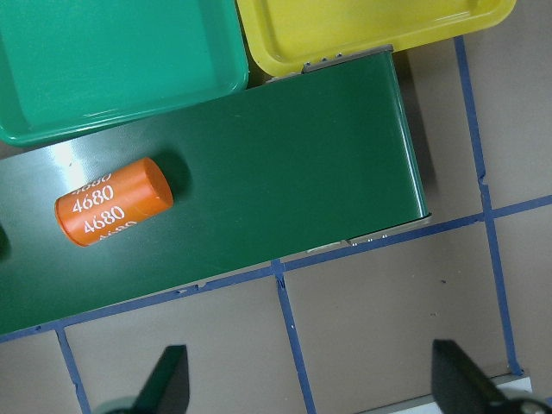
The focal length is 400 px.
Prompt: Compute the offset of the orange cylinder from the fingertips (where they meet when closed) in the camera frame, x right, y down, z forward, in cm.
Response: (-12.9, -6.8, 16.3)

